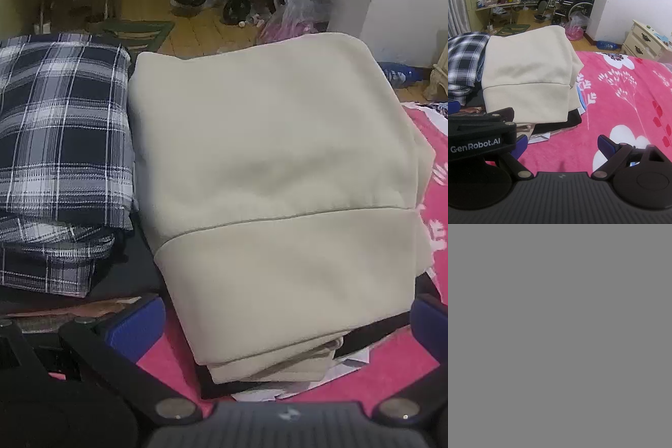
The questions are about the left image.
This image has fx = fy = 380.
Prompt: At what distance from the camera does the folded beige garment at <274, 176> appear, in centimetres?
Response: 26 centimetres

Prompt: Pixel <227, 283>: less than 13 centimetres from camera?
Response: No

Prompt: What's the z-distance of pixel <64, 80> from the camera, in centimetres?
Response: 24 centimetres

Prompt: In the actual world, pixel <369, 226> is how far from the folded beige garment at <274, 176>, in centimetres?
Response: 8 centimetres

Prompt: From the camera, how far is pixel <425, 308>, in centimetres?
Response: 11 centimetres

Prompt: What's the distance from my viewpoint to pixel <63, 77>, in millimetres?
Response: 244 millimetres

